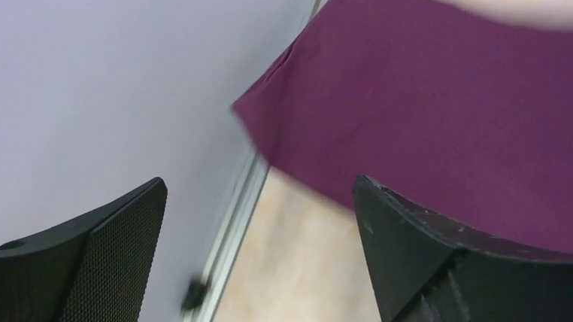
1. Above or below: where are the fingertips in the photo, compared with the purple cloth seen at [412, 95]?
below
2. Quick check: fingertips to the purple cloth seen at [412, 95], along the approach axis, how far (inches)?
7.2 inches
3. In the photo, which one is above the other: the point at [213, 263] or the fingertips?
the fingertips
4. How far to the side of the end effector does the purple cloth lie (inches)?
6.5 inches right
